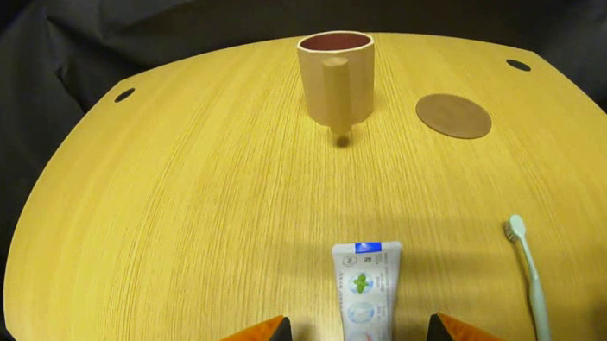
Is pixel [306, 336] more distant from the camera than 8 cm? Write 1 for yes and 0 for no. 1
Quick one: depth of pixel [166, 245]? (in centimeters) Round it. 20 cm
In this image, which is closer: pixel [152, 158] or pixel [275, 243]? pixel [275, 243]
